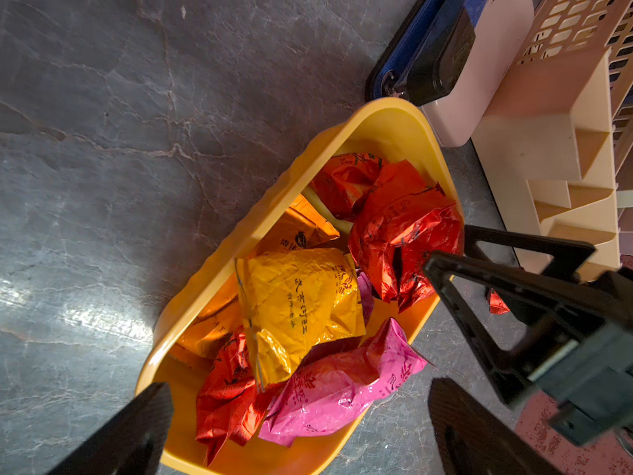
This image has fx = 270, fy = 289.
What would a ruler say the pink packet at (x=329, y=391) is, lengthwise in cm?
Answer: Approximately 11.3 cm
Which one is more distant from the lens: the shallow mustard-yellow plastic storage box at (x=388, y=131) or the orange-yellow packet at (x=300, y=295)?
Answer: The shallow mustard-yellow plastic storage box
